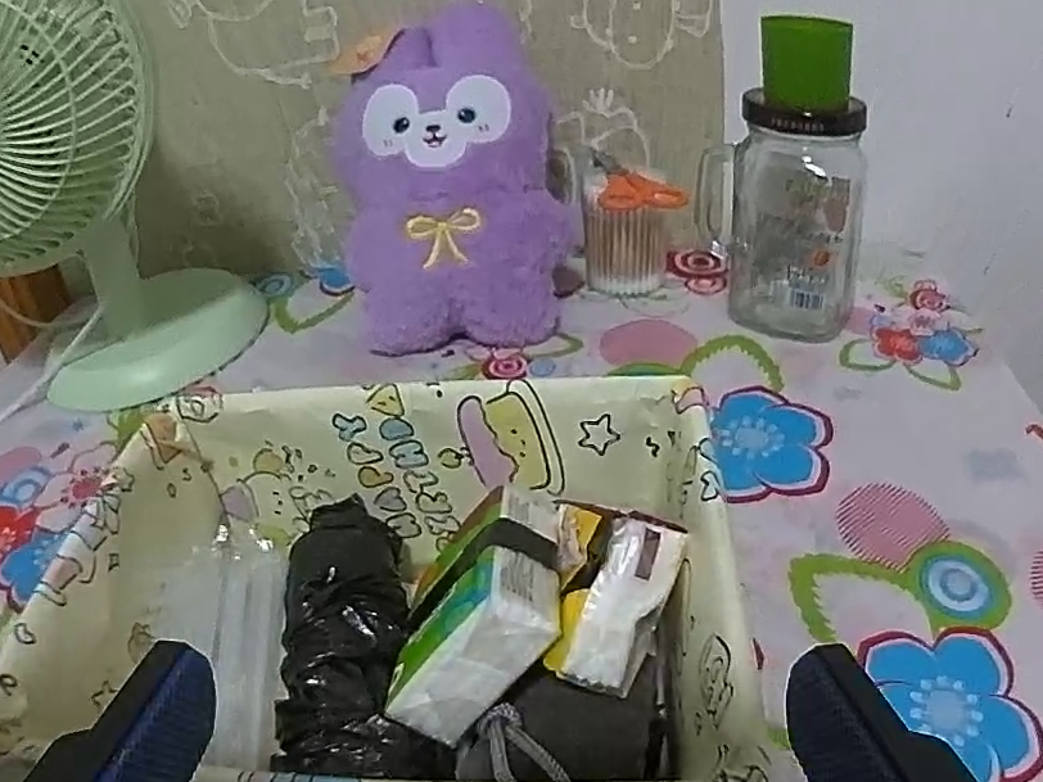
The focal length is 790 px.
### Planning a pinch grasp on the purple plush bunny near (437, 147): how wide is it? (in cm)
11.9 centimetres.

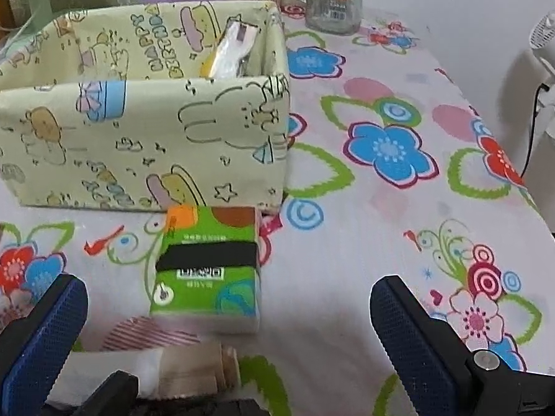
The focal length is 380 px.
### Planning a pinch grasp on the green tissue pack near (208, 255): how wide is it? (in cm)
5.2 centimetres.

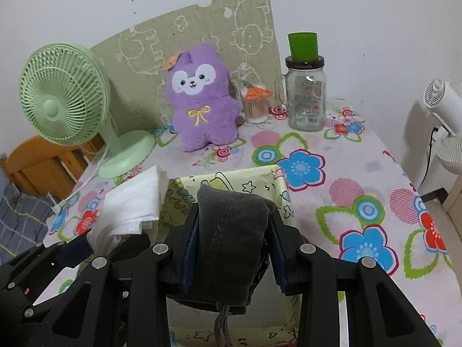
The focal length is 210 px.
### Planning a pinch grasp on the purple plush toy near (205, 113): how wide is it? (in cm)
11.6 centimetres.

